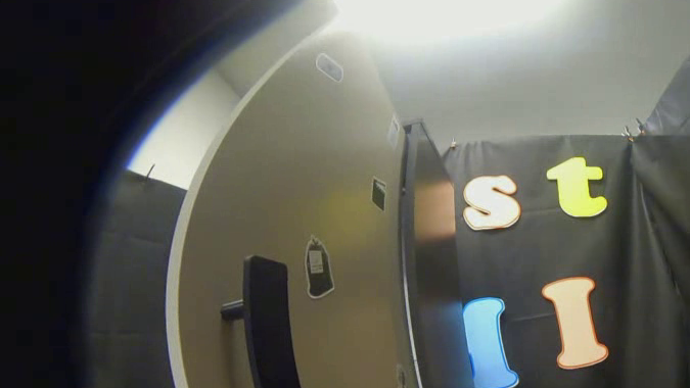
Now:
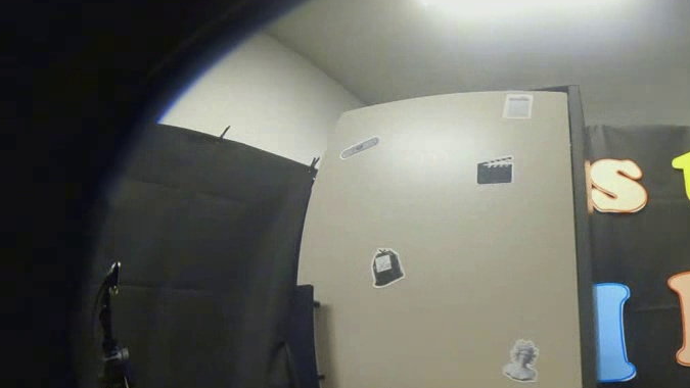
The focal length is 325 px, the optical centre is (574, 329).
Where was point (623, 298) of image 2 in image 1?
[498, 311]
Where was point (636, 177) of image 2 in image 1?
[510, 191]
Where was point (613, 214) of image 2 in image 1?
[487, 231]
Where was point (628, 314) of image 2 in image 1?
[504, 326]
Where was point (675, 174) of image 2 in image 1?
[549, 185]
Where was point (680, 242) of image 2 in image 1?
[553, 251]
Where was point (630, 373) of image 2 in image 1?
[512, 381]
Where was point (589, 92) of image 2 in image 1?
[468, 111]
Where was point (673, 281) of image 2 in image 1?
[547, 290]
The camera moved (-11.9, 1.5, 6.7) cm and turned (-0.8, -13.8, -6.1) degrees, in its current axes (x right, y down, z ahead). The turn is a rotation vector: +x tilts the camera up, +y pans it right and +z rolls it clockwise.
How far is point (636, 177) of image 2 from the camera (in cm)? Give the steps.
In image 1: (510, 191)
Lens distortion: too large to triangulate
Depth by eye ≈ 93.7 cm
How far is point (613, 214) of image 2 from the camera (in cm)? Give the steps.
In image 1: (487, 231)
Lens distortion: too large to triangulate
Depth by eye ≈ 93.0 cm
